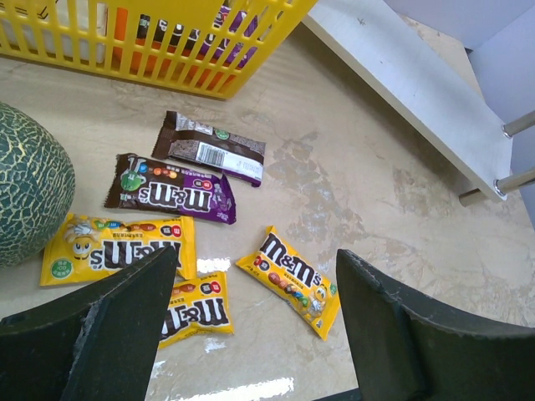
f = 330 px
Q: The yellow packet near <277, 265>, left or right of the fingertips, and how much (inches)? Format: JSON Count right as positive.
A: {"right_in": 0.6}
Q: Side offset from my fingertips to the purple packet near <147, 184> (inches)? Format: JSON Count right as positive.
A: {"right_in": -4.6}
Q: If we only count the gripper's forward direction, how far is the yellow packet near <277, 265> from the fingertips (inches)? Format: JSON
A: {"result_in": 4.1}
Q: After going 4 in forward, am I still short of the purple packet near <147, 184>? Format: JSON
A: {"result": true}
